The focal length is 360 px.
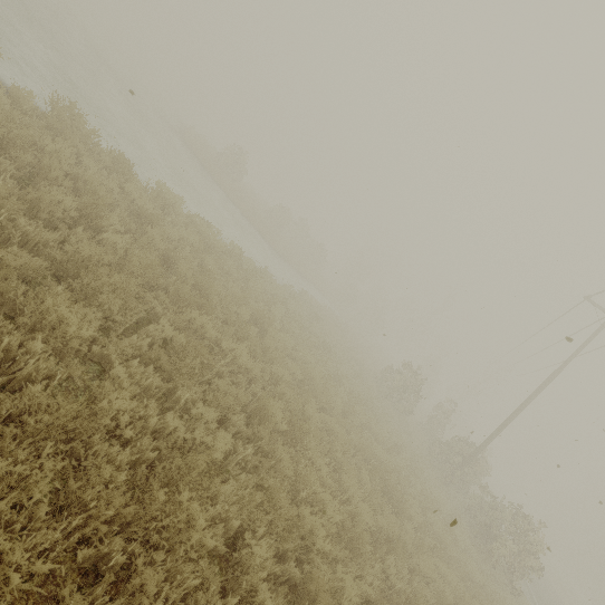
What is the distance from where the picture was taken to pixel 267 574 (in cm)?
433

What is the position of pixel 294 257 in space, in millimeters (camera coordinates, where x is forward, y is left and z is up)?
(29797, 627, 3757)

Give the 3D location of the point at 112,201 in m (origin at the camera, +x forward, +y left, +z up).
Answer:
(7.65, 3.93, 2.09)

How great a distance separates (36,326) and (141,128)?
53.6ft

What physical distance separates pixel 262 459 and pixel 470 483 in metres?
17.7

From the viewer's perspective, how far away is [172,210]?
1092 centimetres

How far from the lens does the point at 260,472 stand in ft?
18.2

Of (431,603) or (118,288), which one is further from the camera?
(431,603)

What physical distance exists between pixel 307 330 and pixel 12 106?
37.9 feet

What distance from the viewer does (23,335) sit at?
12.3 ft

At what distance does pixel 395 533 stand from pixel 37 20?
70.0 ft

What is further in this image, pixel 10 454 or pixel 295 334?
pixel 295 334

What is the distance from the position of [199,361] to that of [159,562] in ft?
8.62

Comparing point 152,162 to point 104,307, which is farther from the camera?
point 152,162

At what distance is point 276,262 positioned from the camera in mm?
24179

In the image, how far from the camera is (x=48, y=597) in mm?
2762

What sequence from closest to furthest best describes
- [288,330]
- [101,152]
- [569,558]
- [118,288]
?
[118,288], [101,152], [288,330], [569,558]

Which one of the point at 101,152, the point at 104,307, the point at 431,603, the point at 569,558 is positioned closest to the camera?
the point at 104,307
